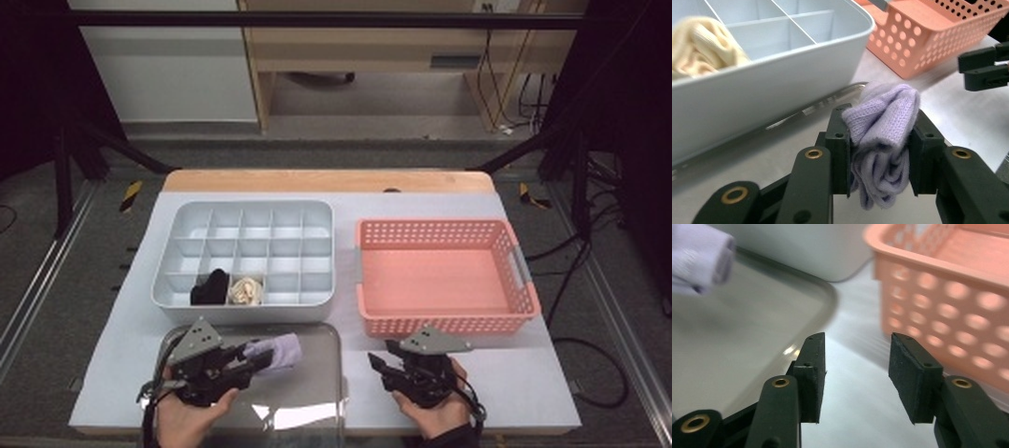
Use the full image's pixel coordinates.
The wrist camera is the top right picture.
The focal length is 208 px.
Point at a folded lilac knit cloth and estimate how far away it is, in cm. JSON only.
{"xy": [883, 124], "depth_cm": 8.0}
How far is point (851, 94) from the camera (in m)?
0.238
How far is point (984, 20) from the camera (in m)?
0.318
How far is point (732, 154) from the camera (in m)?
0.166
